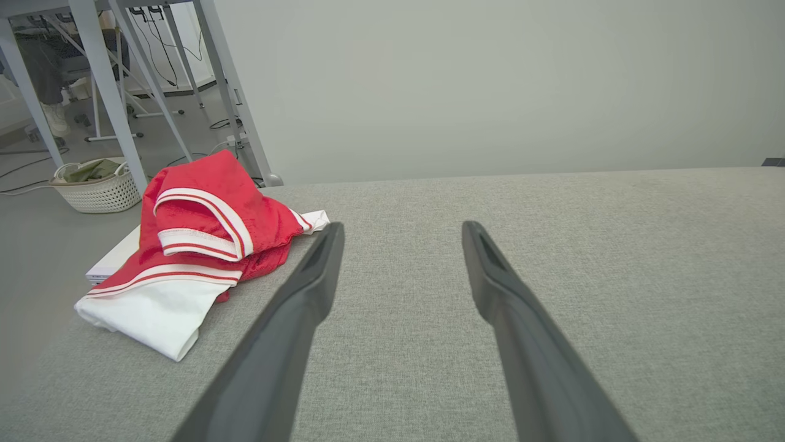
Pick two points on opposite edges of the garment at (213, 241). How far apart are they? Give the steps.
Actual span ~ 18.1 cm
Edge pixels: (148, 345), (252, 181)
Span in pixels = sqrt((252 - 148)**2 + (345 - 181)**2) = 194 px
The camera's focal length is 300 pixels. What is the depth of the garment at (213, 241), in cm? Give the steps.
Distance = focal length * actual span / span in pixels = 300 * 18.1 / 194 = 28.0 cm
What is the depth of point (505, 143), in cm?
64.0
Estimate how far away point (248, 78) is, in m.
0.623
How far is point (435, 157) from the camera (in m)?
0.679
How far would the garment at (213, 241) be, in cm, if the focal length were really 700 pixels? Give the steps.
Distance = focal length * actual span / span in pixels = 700 * 18.1 / 194 = 65.3 cm
